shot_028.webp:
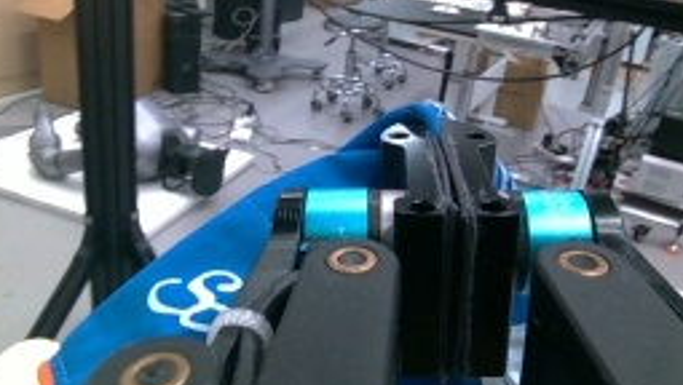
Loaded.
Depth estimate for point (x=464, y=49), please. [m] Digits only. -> 2.11
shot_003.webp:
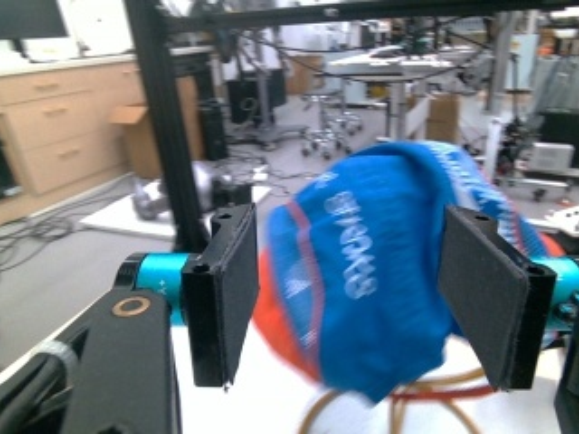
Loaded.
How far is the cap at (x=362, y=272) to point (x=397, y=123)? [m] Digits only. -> 2.18
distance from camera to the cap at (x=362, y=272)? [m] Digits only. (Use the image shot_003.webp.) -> 0.17
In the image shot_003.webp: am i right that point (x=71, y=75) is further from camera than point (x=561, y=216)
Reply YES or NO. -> YES.
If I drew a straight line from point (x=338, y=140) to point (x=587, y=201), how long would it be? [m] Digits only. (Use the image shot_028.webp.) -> 2.71
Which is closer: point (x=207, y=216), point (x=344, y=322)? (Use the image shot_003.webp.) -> point (x=344, y=322)
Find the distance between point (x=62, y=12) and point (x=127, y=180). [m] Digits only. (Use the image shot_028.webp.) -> 1.64
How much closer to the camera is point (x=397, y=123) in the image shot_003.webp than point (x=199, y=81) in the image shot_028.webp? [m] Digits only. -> 1.02
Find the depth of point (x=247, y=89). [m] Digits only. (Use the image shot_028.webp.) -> 3.31
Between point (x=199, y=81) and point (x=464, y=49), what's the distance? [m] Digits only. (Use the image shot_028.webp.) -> 1.67
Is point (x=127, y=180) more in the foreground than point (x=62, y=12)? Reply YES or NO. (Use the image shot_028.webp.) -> YES.
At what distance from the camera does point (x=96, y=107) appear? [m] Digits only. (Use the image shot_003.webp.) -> 2.85
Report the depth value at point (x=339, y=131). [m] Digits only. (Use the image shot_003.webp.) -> 3.54
